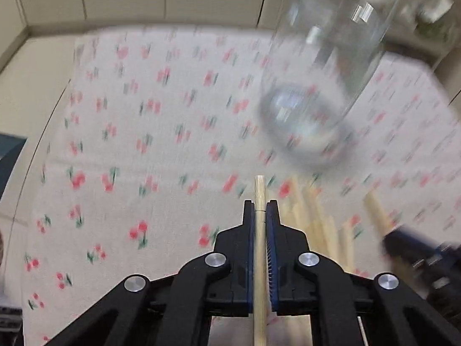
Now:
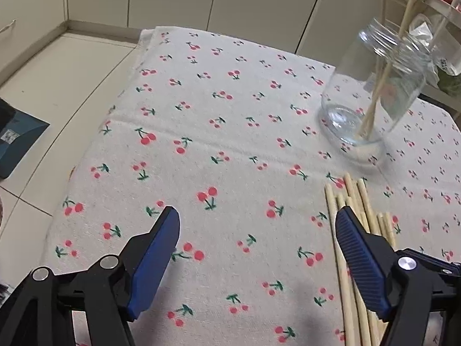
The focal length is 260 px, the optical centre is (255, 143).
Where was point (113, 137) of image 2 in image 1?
[49, 185]
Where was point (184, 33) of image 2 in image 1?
[112, 37]
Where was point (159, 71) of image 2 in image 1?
[86, 93]
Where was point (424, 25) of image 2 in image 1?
out of view
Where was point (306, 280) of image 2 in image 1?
hidden
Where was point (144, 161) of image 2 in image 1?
[78, 206]
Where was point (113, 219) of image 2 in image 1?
[63, 269]
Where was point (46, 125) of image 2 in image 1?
[24, 139]
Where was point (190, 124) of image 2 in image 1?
[117, 152]
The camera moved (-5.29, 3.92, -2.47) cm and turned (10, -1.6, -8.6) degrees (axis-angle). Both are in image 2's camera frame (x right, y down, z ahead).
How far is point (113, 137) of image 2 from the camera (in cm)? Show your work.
In image 1: (49, 185)
Lens distortion: too large to triangulate
Depth by eye ≈ 17.7 cm
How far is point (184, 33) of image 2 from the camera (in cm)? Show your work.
In image 1: (112, 37)
Lens distortion: too large to triangulate
Depth by eye ≈ 30.7 cm
